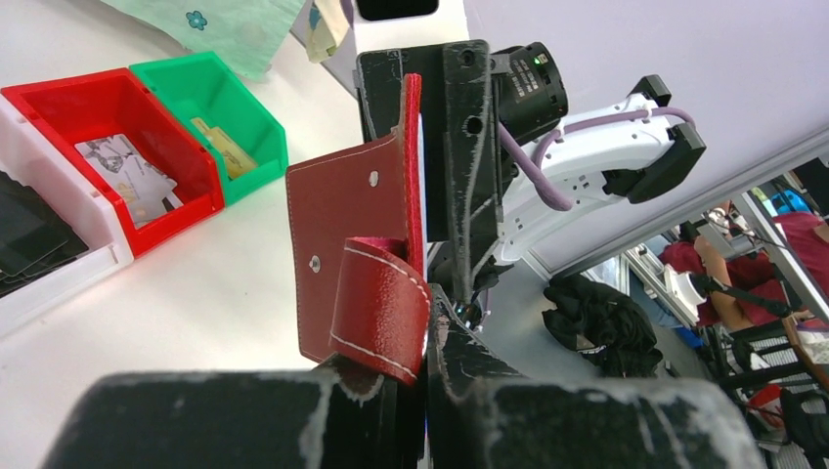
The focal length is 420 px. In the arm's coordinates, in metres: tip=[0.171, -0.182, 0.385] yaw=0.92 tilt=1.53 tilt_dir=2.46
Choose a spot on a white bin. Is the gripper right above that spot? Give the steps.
White bin: at (35, 165)
Where the gripper would land: (181, 451)
Error right in the image: about -0.204 m
Error up in the image: about 0.215 m
Image right, in the arm's axes = (cos(yaw), sin(yaw)) = (cos(0.92), sin(0.92)) = (0.606, 0.796)
Image up, in the arm's axes = (-sin(yaw), cos(yaw)) = (-0.796, 0.606)
Move = error right * image right + error up * image up = -0.204 * (0.606, 0.796) + 0.215 * (-0.796, 0.606) = (-0.295, -0.032) m
New position = tip + move = (0.171, -0.182) + (-0.295, -0.032) = (-0.124, -0.214) m
Distance to move = sqrt((-0.295)^2 + (-0.032)^2) = 0.297 m
Lined up (within 0.02 m)? 0.297 >= 0.02, so no
